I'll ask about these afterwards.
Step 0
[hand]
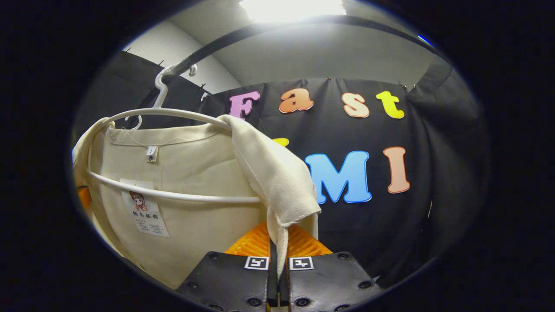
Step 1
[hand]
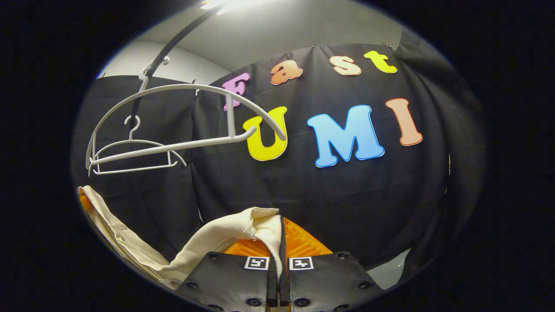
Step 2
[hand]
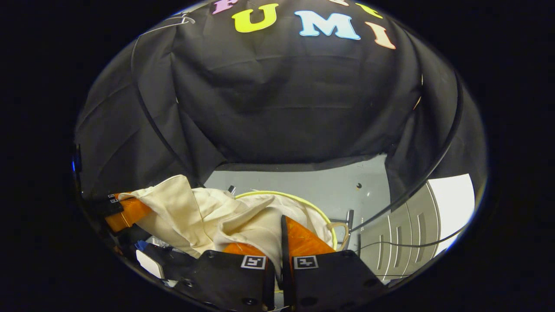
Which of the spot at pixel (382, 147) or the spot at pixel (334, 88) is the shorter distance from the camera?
spot at pixel (334, 88)
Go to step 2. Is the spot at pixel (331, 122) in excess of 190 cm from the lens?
No.
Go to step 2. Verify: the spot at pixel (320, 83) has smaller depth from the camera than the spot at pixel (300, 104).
Yes.
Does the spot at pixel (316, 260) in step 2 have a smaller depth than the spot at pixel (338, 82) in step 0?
Yes.
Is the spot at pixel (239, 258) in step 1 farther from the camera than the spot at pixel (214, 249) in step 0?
No.
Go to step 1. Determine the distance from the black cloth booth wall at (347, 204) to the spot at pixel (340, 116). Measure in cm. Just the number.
48.5
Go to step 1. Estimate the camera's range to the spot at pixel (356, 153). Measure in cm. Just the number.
57.7
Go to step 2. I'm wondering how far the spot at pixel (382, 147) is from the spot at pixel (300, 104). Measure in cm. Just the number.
76.0
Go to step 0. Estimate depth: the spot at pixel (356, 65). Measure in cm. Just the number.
148.9
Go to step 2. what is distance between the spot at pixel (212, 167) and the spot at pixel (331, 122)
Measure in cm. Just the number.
101.8
